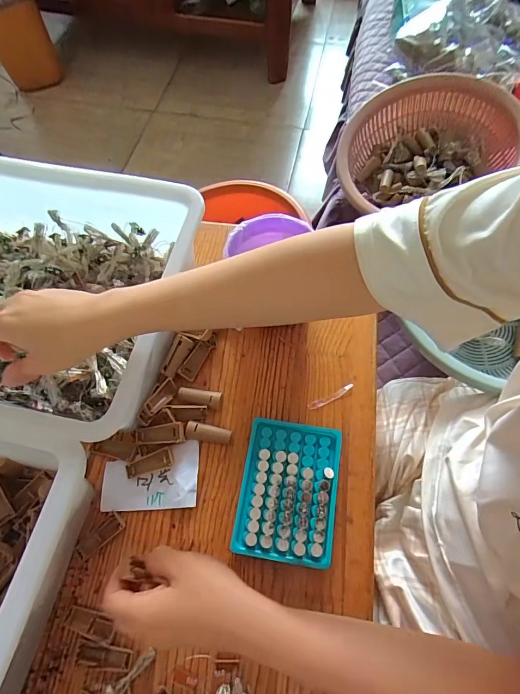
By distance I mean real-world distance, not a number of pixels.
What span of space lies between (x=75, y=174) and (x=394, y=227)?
0.363 m

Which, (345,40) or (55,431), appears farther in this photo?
(345,40)

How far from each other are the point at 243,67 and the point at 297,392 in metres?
1.483

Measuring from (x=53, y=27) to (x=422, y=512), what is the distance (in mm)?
2175

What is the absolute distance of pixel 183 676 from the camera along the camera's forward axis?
323 mm

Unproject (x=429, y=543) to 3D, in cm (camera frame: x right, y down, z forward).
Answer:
(17.1, 19.8, 37.5)

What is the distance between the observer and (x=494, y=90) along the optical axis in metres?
0.617

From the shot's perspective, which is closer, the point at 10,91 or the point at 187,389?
the point at 187,389

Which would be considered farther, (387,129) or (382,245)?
(387,129)

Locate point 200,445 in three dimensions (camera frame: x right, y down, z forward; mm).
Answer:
(-65, 109, 416)

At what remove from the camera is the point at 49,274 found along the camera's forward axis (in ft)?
1.418

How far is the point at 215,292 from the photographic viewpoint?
0.293 meters

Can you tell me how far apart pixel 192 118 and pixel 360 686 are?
1656 mm

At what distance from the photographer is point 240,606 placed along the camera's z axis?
10.20 inches

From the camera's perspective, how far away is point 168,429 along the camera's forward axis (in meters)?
0.411

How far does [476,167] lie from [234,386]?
1.733ft

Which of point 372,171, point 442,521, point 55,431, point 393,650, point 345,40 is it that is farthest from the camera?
point 345,40

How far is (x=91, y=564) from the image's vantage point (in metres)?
0.367

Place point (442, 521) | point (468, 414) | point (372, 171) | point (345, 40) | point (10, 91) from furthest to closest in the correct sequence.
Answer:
point (345, 40)
point (10, 91)
point (372, 171)
point (468, 414)
point (442, 521)

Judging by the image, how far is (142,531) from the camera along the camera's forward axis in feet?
1.255

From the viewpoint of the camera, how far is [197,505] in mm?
391

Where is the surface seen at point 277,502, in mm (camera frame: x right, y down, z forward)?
(18, 155, 372)

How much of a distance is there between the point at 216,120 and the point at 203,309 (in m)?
1.404
